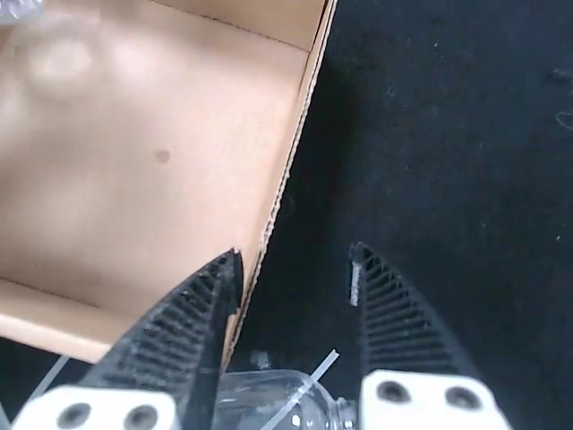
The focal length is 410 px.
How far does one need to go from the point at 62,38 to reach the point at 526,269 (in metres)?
0.264

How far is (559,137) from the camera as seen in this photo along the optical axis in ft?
0.669

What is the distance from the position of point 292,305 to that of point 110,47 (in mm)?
169

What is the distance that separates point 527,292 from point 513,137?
75 mm

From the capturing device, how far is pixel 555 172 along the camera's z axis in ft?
0.657

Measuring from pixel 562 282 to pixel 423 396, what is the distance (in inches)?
6.04

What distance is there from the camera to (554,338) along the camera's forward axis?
187 mm

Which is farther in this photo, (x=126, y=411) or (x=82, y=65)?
(x=82, y=65)

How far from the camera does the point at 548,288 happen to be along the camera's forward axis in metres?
0.190

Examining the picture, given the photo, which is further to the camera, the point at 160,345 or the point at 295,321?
the point at 295,321

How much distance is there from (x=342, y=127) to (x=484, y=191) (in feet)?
0.245

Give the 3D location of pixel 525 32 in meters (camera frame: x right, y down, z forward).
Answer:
(0.130, -0.094, 0.215)

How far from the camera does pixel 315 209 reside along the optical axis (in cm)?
19.3

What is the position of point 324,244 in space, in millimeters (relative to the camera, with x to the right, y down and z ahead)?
(21, 16, 191)

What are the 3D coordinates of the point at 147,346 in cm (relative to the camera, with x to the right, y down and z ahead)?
(-3.0, 3.1, 9.2)

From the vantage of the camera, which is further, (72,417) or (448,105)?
(448,105)

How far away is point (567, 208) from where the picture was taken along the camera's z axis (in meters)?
0.197

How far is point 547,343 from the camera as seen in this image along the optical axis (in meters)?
0.187

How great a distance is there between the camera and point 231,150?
20.7 cm

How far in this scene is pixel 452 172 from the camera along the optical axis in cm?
19.7

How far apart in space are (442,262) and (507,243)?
0.032m
